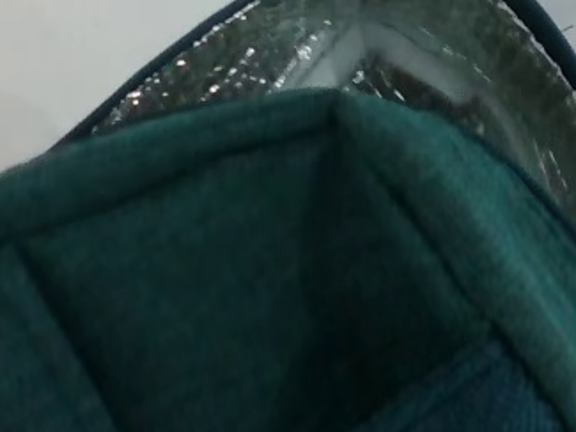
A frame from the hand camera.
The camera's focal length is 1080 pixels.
Measured from the camera, the surface at (105, 48) is 0.450 metres away.
In camera coordinates, the surface at (20, 151) has a depth of 0.357 metres.
Of the surface at (555, 7) and the surface at (77, 64), the camera is farther from the surface at (555, 7).
